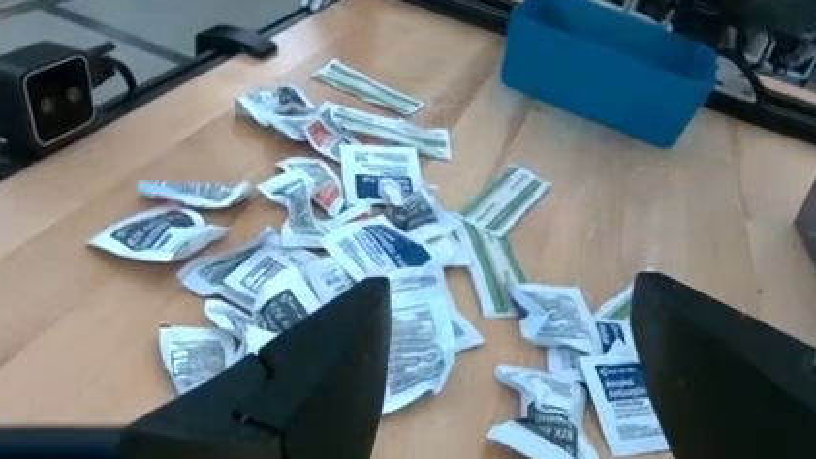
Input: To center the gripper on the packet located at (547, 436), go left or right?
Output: right
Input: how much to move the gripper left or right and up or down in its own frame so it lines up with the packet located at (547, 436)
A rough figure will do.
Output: Right 0.03 m and down 0.14 m.
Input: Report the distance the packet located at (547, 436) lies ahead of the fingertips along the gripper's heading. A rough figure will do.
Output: 0.12 m.
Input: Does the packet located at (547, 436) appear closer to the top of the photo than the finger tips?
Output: No.
